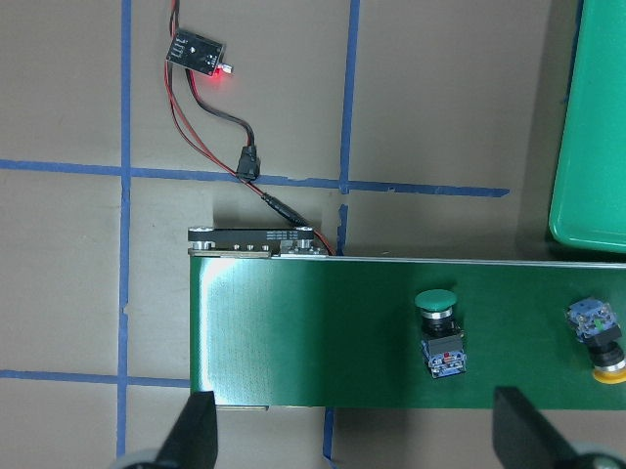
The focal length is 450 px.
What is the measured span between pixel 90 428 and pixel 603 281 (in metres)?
0.583

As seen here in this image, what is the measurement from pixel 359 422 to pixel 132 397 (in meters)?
0.266

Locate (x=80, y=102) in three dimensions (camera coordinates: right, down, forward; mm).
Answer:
(-252, -144, 487)

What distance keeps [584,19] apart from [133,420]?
66.7 cm

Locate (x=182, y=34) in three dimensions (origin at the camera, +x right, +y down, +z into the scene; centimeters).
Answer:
(-13.7, -20.8, 46.7)

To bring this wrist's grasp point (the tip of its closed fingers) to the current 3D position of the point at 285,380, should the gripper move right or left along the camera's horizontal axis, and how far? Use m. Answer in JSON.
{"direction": "left", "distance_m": 0.043}

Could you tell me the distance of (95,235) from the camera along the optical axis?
0.503 metres

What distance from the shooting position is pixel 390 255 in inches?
20.20

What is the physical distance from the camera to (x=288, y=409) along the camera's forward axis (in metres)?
0.531

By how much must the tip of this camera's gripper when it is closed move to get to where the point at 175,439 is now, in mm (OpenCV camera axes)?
(-48, -5, -44)

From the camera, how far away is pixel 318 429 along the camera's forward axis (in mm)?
534

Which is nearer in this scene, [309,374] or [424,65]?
[309,374]

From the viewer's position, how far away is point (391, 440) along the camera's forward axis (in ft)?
1.763

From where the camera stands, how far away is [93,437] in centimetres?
53.1

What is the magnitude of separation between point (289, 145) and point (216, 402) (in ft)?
0.909

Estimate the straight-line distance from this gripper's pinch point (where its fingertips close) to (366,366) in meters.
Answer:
0.300

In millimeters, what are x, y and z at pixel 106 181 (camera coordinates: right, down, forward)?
(-230, -60, 497)

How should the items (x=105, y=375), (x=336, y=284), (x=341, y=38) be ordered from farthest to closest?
(x=105, y=375)
(x=341, y=38)
(x=336, y=284)

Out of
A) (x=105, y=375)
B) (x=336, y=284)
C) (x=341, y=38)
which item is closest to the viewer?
(x=336, y=284)

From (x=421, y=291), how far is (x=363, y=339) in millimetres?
73

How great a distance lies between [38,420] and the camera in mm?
528

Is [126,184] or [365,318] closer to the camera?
[365,318]

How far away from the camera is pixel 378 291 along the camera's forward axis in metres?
0.441

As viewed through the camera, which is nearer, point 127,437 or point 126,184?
point 126,184

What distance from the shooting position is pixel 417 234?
511 millimetres

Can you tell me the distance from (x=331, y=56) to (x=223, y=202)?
197 millimetres

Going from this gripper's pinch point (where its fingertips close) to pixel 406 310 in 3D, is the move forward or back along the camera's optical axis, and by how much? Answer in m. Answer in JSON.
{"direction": "forward", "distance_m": 0.284}
